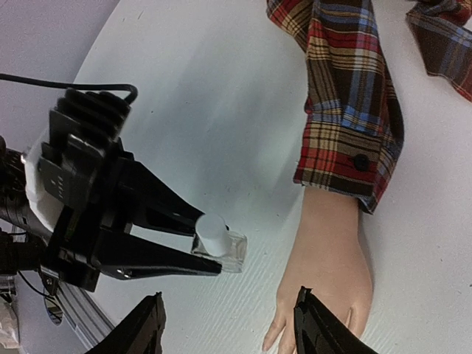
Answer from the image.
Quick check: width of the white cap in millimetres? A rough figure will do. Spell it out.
Fourteen millimetres.
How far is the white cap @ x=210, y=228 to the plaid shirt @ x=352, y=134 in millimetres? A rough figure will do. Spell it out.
One hundred thirty millimetres.
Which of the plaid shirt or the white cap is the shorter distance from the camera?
The white cap.
